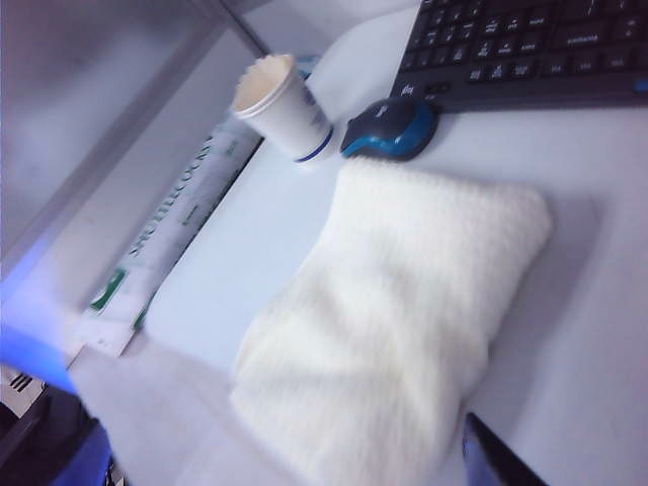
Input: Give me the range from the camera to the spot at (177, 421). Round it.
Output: 46 cm
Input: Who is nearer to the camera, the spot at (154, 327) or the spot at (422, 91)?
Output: The spot at (422, 91)
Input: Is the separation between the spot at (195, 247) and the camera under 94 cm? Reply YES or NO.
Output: YES
